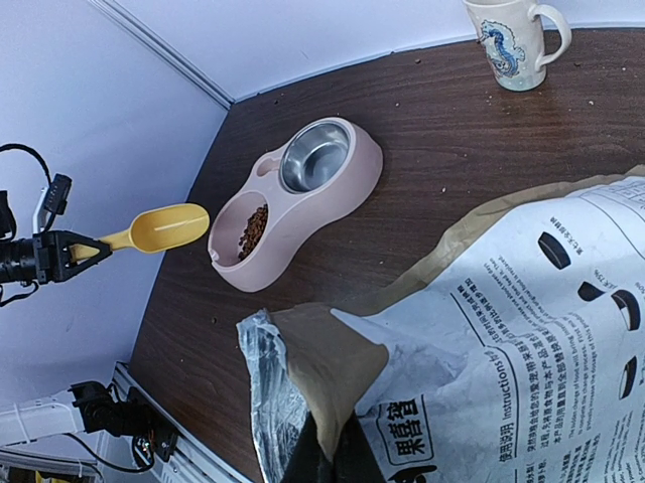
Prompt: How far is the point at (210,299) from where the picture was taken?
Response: Along the camera's viewing axis, the point at (210,299) is 54.5 centimetres out.

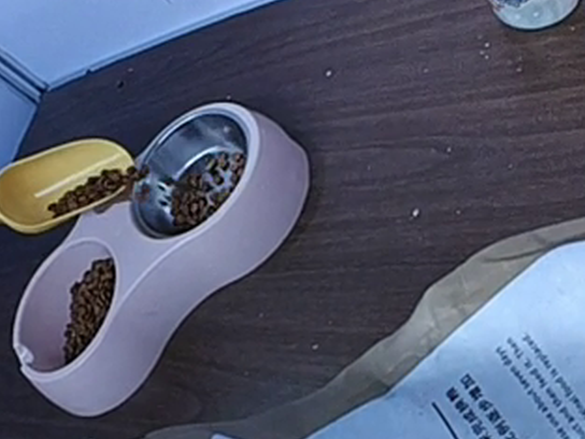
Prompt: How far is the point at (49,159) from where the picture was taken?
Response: Along the camera's viewing axis, the point at (49,159) is 48.6 centimetres out.

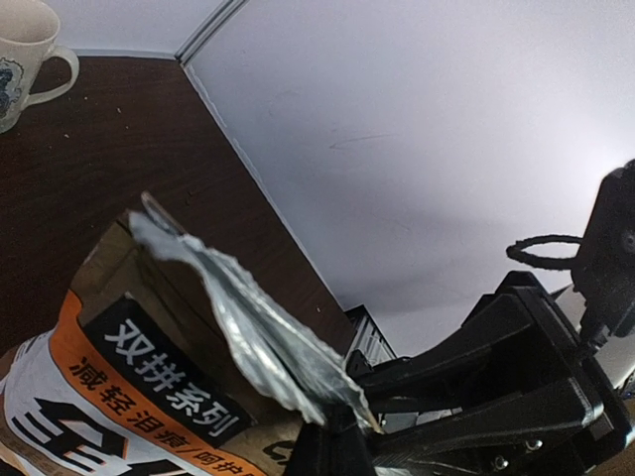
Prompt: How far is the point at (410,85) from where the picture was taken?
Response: Along the camera's viewing axis, the point at (410,85) is 53.8 centimetres out.

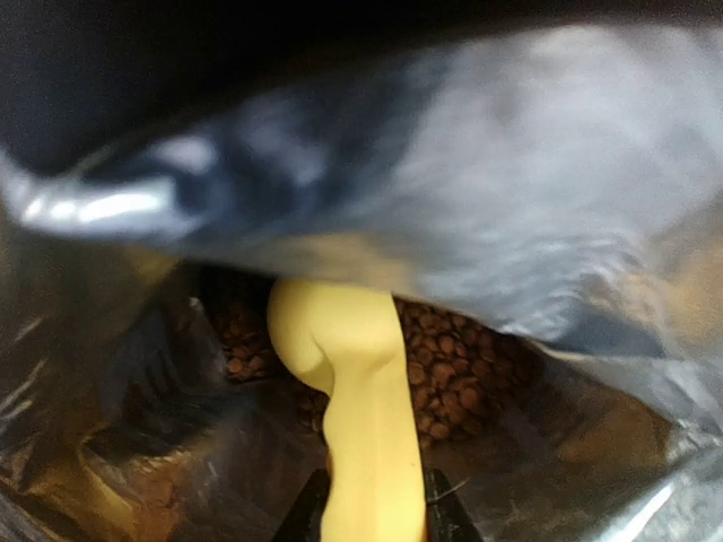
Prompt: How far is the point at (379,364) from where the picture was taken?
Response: Along the camera's viewing axis, the point at (379,364) is 9.9 centimetres out.

